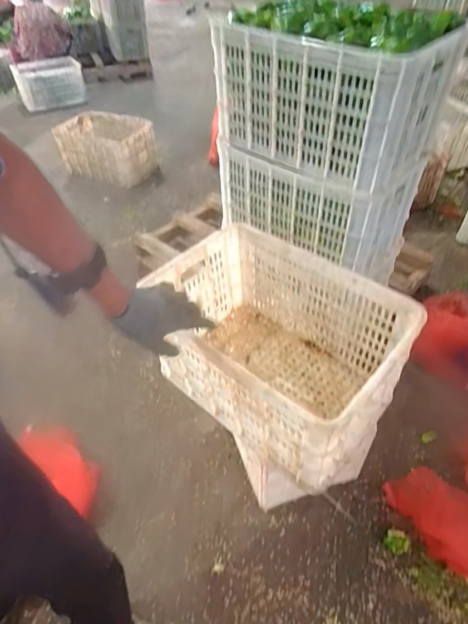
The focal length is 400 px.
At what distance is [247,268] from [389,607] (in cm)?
88.2

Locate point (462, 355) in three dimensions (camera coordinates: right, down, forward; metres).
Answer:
(0.724, 0.140, 1.252)

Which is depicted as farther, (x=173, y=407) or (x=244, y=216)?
(x=173, y=407)

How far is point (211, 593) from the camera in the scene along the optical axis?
95.7cm

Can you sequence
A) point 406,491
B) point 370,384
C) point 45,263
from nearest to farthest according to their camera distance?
point 45,263 → point 370,384 → point 406,491

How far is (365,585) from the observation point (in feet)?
3.162

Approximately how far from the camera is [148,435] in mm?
1263

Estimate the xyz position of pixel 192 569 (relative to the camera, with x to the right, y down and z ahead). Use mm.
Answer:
(-104, 641, 996)

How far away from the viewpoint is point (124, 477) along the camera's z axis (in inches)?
46.14

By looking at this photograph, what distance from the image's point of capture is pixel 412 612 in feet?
3.028

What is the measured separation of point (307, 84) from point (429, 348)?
0.916 metres

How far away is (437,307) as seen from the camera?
148.4 centimetres

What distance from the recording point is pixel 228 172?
3.650 ft

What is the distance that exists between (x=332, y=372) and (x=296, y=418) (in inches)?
15.02

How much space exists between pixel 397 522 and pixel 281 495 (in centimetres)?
31.6

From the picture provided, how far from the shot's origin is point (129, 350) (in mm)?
1451

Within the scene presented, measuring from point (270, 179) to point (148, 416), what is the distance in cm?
82.2

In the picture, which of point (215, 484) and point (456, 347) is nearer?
point (215, 484)

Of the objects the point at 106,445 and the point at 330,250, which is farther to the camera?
the point at 106,445

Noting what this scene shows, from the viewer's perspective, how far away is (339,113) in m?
0.808

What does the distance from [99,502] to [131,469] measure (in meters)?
0.117

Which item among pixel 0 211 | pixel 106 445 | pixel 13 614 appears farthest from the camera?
pixel 106 445

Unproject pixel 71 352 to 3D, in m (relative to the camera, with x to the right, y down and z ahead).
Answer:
(-0.612, 0.151, 1.510)
